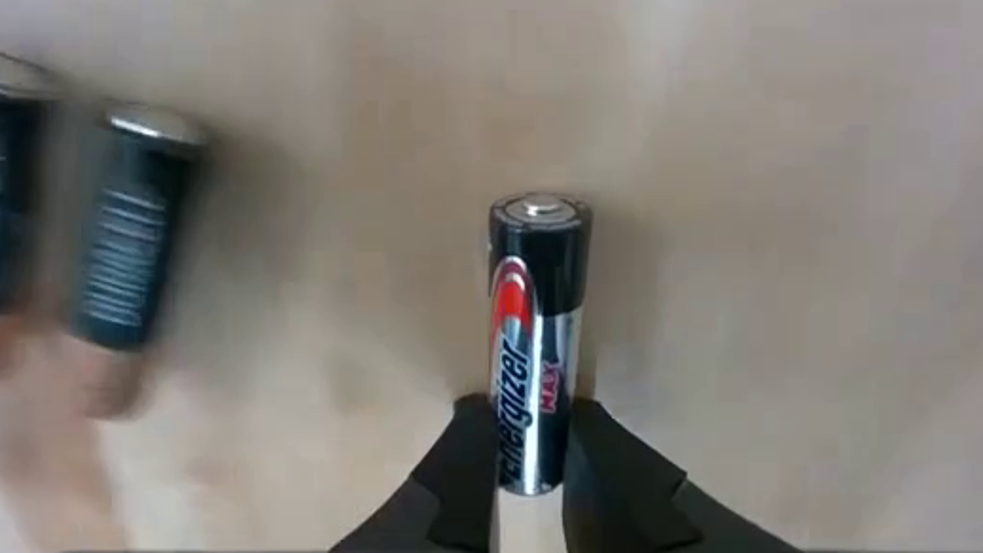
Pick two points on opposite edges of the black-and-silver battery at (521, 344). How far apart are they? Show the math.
Physical size: about 1.3 cm
Opposite edges: (491, 344), (578, 344)
Size in the image = 578 - 491 = 87 px
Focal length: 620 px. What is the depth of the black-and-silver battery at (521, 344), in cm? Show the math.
Depth = focal length * physical size / size in the image = 620 * 1.3 / 87 = 9.3 cm
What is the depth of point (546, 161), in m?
0.089
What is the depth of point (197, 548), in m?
0.136
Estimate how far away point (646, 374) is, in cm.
11.1
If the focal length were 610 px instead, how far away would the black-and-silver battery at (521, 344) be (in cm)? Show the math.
Depth = focal length * physical size / size in the image = 610 * 1.3 / 87 = 9.1 cm
